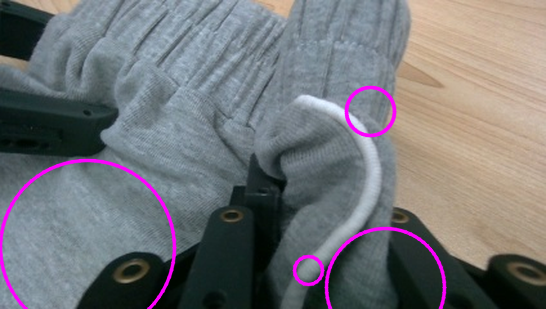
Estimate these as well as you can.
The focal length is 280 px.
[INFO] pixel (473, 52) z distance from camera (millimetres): 134
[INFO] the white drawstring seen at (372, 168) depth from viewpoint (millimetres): 64
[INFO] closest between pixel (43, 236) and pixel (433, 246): pixel (433, 246)
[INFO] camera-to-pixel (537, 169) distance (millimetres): 109
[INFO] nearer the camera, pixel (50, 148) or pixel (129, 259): pixel (129, 259)
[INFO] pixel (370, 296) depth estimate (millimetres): 61
